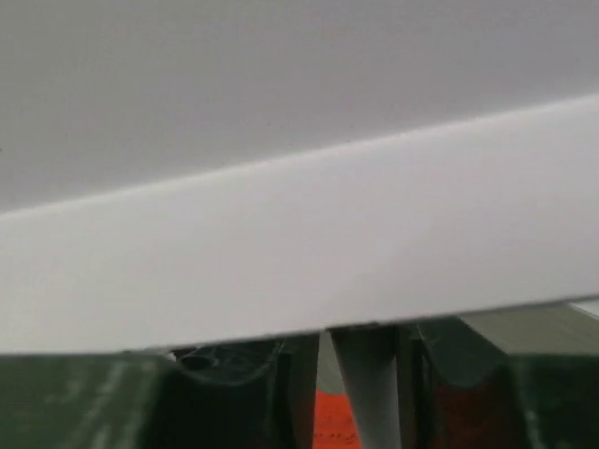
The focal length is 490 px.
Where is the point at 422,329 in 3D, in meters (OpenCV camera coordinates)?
(0.024, 0.020, 0.092)

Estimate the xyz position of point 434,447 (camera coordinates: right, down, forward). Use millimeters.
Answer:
(18, 29, 62)

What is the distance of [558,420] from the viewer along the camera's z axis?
0.030 meters

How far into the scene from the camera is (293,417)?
0.273 ft

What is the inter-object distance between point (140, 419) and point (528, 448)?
0.028 m

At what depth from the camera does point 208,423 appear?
0.159 feet

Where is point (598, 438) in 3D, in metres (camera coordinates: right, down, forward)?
(0.019, 0.014, 0.029)

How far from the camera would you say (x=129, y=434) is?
0.035m

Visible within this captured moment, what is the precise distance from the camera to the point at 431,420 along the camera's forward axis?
63 millimetres

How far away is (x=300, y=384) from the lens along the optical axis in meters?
0.089

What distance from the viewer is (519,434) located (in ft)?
0.116

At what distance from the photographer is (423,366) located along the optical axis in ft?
0.251

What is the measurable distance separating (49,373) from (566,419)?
0.116ft

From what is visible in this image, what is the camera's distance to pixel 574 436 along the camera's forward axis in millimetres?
29
